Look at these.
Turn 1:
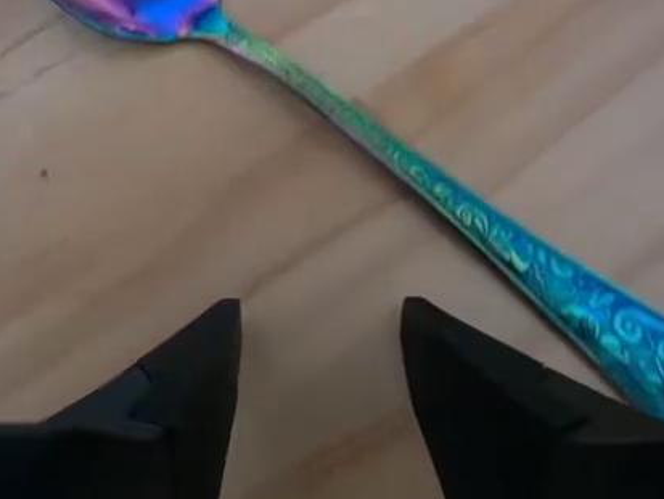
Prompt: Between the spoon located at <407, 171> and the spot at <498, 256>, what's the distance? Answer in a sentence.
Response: The distance of the spoon located at <407, 171> from the spot at <498, 256> is about 2.2 centimeters.

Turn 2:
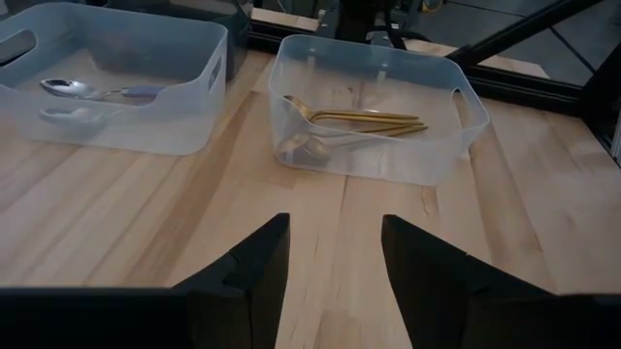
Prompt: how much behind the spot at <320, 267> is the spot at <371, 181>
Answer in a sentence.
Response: Subtracting the depth of the spot at <320, 267> from that of the spot at <371, 181> gives 7.1 centimeters.

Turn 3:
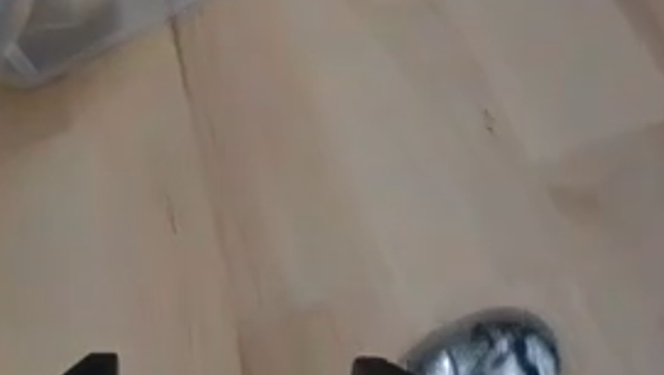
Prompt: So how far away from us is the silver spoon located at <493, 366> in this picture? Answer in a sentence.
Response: The distance from the camera to the silver spoon located at <493, 366> is 19.5 centimeters.

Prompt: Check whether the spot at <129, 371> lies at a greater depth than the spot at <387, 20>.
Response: No

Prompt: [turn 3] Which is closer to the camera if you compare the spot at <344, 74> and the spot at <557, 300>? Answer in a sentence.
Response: Between the spot at <344, 74> and the spot at <557, 300>, the one closer to the camera is the spot at <557, 300>.

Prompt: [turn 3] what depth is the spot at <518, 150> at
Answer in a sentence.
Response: The distance between the lens and the spot at <518, 150> is 23.3 centimeters.

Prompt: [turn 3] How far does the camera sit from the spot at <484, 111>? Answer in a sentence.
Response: The estimated depth of the spot at <484, 111> from the camera is 24.2 centimeters.

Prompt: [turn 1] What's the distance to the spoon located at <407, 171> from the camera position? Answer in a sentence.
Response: Measured from the camera, the spoon located at <407, 171> is 9.8 centimeters away.

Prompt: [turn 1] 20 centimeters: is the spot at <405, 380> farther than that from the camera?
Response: No

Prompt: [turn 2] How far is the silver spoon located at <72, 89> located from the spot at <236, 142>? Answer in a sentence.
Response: A string stretched from the silver spoon located at <72, 89> to the spot at <236, 142> would measure 18.0 centimeters.

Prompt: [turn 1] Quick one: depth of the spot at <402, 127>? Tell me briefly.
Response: The spot at <402, 127> sits 10.1 centimeters from the camera.

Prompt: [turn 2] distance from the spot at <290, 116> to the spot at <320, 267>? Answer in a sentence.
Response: The spot at <320, 267> lies at a distance from the spot at <290, 116> of about 12.7 centimeters.

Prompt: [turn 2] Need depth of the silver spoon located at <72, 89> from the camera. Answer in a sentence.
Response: The range from the camera to the silver spoon located at <72, 89> is 32.3 centimeters.

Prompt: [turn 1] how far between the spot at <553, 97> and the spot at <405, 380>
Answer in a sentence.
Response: The spot at <553, 97> and the spot at <405, 380> are 6.0 centimeters apart.

